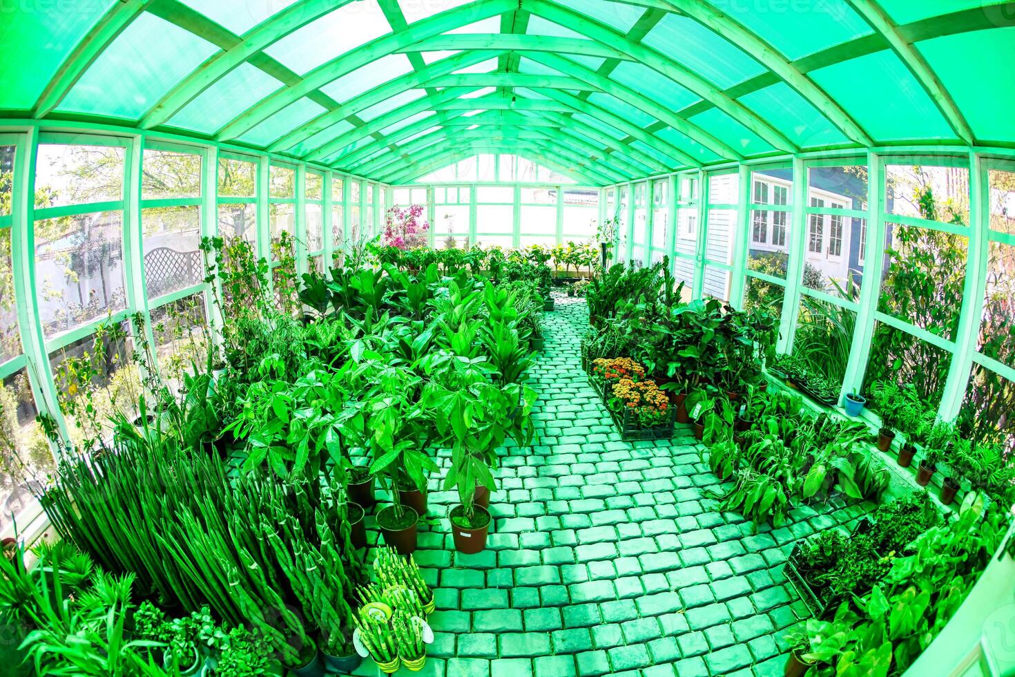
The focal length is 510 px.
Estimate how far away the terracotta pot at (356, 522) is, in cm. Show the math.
Edges: (354, 502), (358, 549)
Real size ≈ 31.7 cm
Size in the image = √((358 - 354)² + (549 - 502)²) = 47 px
Depth = focal length · real size / size in the image = 510 · 31.7 / 47 = 344.0 cm
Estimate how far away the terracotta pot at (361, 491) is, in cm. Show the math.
Edges: (369, 477), (368, 509)
Real size ≈ 24.0 cm
Size in the image = √((369 - 368)² + (509 - 477)²) = 32 px
Depth = focal length · real size / size in the image = 510 · 24.0 / 32 = 382.5 cm
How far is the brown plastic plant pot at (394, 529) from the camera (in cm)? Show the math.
Edges: (398, 504), (398, 554)
Real size ≈ 32.7 cm
Size in the image = 554 - 504 = 50 px
Depth = focal length · real size / size in the image = 510 · 32.7 / 50 = 333.5 cm
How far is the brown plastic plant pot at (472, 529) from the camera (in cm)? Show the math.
Edges: (470, 505), (470, 554)
Real size ≈ 32.5 cm
Size in the image = 554 - 505 = 49 px
Depth = focal length · real size / size in the image = 510 · 32.5 / 49 = 338.3 cm
